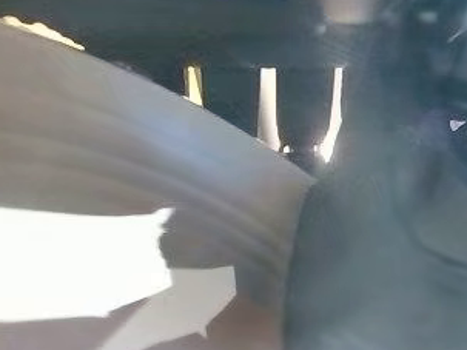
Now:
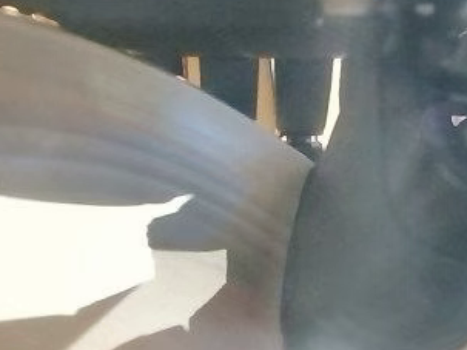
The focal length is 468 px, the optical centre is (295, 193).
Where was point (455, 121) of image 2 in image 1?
moved
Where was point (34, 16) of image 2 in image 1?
moved
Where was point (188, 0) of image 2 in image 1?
moved
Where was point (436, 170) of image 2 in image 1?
moved
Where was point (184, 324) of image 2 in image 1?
moved
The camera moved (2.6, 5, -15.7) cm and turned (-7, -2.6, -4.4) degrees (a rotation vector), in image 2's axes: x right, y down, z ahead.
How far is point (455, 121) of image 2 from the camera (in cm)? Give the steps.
In image 1: it moved, so can't triangulate
Depth by eye ~ 4.8 cm
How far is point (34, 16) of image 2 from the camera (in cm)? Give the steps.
In image 1: it moved, so can't triangulate
Depth by eye ~ 5.7 cm
